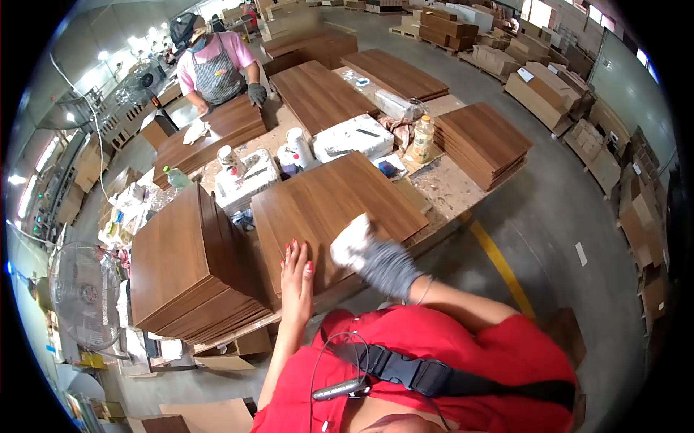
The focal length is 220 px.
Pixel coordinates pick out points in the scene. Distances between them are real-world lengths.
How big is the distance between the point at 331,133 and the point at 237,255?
0.587 metres

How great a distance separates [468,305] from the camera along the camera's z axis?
1.115 feet

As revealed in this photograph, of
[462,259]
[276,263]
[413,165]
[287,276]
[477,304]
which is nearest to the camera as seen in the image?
[477,304]

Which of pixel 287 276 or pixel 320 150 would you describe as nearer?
pixel 287 276

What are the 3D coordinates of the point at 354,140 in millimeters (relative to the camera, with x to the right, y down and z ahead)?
(29, -301, 810)

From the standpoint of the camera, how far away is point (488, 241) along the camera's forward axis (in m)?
1.636

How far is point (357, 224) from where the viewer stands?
47.8 centimetres

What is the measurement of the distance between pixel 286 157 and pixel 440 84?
1057 mm

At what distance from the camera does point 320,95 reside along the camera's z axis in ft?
3.284

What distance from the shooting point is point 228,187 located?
0.781 meters

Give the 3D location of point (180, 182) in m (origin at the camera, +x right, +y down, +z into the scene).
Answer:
(-0.842, -0.186, 0.879)

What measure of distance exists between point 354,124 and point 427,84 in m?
0.695

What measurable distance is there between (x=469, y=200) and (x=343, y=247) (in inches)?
21.96

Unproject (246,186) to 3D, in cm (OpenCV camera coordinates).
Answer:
(-38.3, -12.7, 77.7)

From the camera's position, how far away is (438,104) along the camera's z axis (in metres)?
1.018

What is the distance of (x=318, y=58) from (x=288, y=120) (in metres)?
1.351

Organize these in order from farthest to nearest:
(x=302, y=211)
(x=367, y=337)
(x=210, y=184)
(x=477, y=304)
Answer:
(x=210, y=184)
(x=302, y=211)
(x=477, y=304)
(x=367, y=337)

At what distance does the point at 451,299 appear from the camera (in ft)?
1.172

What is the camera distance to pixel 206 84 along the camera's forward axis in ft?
3.232

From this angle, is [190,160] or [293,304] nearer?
[293,304]

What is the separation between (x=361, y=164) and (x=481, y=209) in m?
1.544

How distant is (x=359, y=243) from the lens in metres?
0.460

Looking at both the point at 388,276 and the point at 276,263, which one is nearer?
the point at 388,276
